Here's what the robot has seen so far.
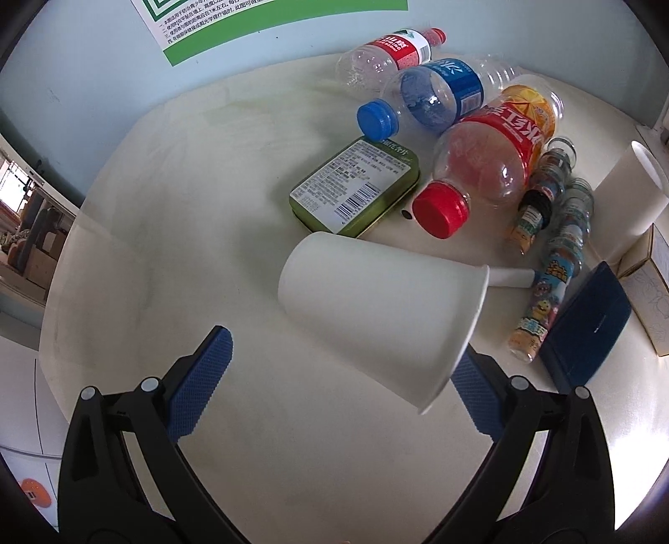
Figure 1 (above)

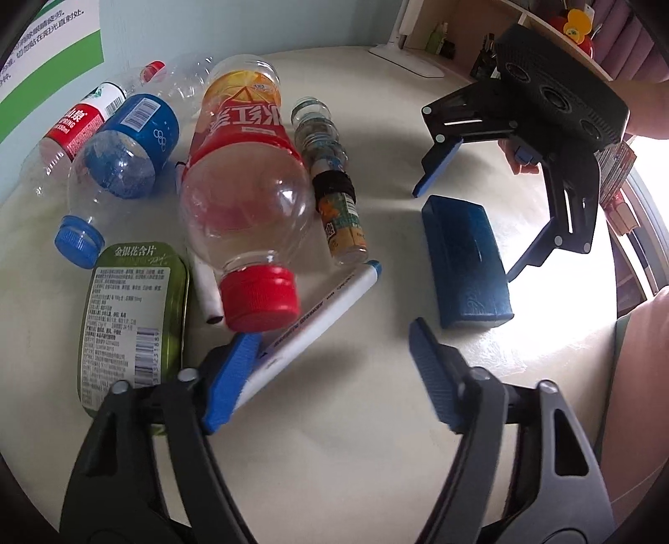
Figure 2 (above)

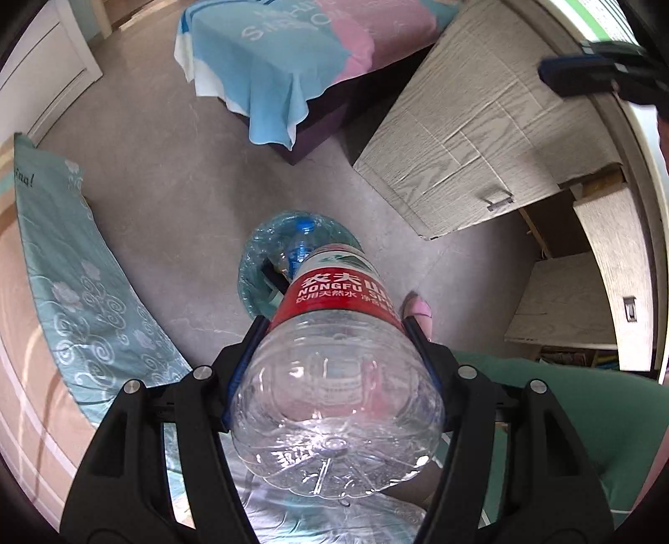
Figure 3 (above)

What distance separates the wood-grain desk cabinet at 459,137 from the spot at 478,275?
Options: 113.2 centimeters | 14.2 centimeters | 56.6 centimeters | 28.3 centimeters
56.6 centimeters
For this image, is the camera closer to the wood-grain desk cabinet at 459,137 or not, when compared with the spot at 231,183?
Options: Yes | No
Yes
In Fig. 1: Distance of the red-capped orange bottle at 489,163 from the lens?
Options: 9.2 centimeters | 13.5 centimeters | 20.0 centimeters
13.5 centimeters
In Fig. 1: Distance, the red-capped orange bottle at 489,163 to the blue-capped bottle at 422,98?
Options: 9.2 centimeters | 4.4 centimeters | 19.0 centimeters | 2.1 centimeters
9.2 centimeters
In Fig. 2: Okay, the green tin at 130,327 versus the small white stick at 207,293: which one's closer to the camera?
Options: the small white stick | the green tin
the green tin
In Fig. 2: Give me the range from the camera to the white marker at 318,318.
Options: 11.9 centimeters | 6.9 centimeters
11.9 centimeters
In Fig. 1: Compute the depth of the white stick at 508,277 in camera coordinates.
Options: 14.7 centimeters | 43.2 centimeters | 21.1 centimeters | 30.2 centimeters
14.7 centimeters
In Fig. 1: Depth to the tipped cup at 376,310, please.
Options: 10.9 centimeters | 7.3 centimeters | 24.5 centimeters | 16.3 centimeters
10.9 centimeters
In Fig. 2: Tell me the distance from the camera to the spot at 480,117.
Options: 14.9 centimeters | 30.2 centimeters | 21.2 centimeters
14.9 centimeters
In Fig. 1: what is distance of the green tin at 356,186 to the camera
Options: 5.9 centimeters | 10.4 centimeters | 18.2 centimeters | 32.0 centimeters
18.2 centimeters
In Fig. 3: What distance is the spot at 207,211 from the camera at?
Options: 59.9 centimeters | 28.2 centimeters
59.9 centimeters
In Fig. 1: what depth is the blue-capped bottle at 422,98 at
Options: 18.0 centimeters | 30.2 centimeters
18.0 centimeters
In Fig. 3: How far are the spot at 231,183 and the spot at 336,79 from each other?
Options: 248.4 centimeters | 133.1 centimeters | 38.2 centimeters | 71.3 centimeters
38.2 centimeters
